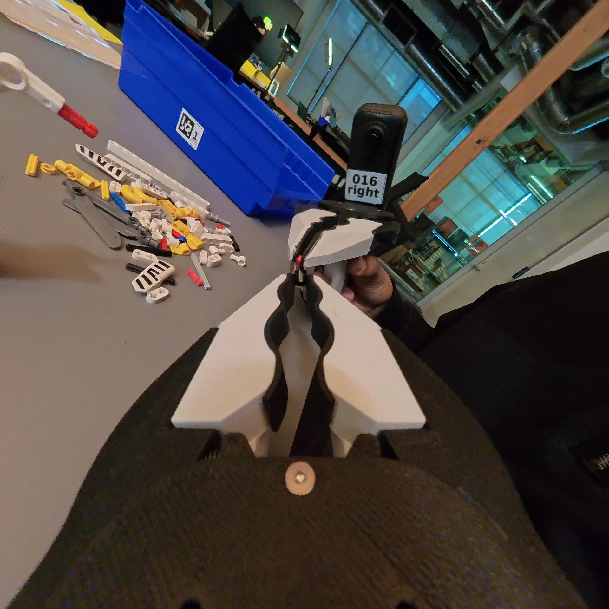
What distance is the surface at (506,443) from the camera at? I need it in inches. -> 8.1 inches
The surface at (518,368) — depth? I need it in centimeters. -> 23.2 centimeters
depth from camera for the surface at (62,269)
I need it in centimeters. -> 14.7 centimeters
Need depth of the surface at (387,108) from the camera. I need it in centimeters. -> 20.9 centimeters
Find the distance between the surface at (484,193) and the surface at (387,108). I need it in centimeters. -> 594.5 centimeters
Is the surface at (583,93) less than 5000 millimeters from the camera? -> Yes
